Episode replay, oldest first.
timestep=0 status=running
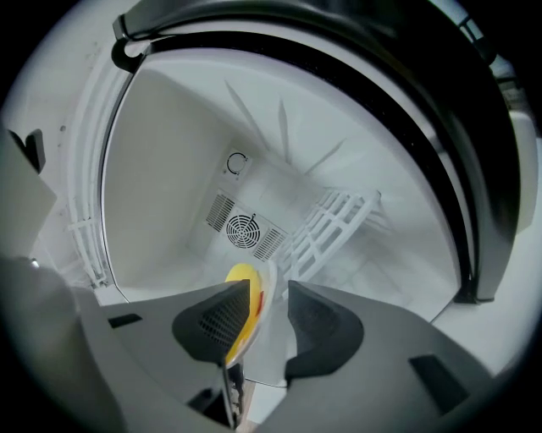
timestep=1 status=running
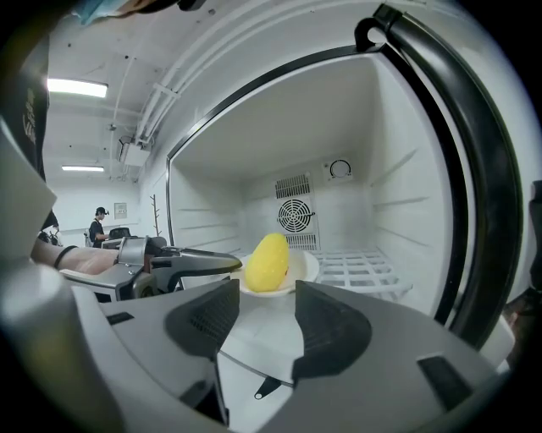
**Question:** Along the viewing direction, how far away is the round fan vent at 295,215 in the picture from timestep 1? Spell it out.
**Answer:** Twelve inches.

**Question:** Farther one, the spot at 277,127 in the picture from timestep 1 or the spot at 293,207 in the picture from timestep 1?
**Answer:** The spot at 293,207 in the picture from timestep 1.

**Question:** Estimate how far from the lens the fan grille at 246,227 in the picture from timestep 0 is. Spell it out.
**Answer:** Eleven inches.

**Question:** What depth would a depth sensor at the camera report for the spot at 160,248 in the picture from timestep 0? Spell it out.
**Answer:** Nine inches.

